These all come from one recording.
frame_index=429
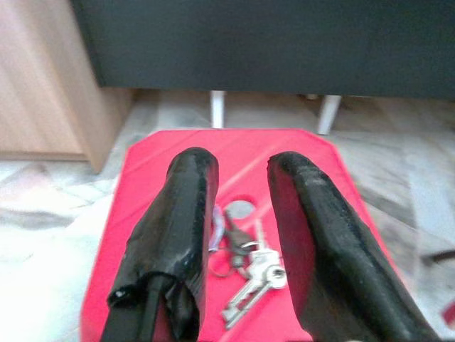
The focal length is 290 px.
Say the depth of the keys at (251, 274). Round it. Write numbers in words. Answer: Twenty-one centimetres.
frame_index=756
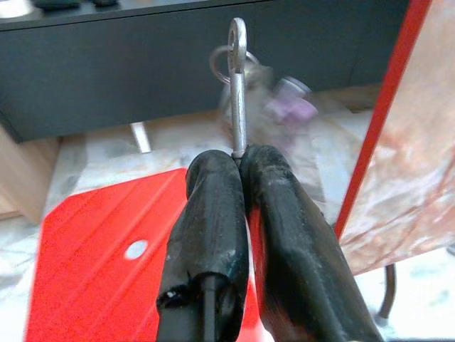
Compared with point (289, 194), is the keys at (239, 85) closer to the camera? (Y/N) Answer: N.
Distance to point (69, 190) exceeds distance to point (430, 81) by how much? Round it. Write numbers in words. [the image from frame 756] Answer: Eighty-two centimetres.
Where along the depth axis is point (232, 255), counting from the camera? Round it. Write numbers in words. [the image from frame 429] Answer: Twenty-three centimetres.
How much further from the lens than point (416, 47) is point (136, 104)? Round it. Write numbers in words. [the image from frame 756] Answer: Seventy centimetres.
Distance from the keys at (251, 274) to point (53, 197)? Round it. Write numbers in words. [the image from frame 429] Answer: Eighty-five centimetres.
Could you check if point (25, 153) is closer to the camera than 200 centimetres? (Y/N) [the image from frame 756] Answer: Y.
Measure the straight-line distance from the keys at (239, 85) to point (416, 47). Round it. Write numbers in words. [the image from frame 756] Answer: Twenty-two centimetres.
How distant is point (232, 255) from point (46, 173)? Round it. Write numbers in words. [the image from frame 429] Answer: Ninety-two centimetres.
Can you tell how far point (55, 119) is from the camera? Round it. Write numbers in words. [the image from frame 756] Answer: Ninety centimetres.
